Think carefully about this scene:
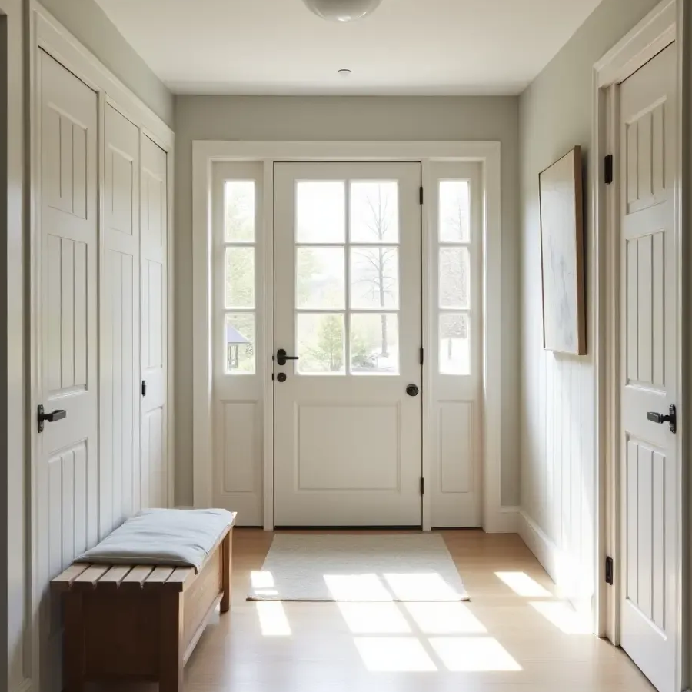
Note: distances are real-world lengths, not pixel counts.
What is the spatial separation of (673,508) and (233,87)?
311cm

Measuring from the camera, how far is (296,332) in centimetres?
446

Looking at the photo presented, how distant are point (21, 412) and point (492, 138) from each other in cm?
308

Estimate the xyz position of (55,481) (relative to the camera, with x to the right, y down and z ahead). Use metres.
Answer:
(-0.93, 0.44, 2.51)

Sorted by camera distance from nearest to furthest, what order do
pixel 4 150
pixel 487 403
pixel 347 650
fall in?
pixel 4 150, pixel 347 650, pixel 487 403

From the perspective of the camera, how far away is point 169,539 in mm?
2756

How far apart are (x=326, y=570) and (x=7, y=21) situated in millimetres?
2645

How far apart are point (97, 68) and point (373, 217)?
1.88m

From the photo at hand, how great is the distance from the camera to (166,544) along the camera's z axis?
2.68 meters

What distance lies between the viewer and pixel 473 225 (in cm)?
448

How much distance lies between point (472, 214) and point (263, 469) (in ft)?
6.17

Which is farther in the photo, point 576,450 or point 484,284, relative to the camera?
point 484,284

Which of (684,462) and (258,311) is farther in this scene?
(258,311)

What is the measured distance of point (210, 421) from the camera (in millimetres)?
4412

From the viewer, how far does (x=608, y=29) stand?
2938 millimetres

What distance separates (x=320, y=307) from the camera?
14.6 ft

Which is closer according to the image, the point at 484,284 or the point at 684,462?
the point at 684,462

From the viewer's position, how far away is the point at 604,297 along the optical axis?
9.76 feet

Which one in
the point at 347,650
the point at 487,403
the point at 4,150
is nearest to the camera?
the point at 4,150

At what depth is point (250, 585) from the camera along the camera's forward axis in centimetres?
356

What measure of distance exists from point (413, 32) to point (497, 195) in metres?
1.25

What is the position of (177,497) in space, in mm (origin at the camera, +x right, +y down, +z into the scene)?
(-954, 858, 4422)

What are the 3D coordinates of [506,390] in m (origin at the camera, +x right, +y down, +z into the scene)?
(0.91, 0.25, 4.42)
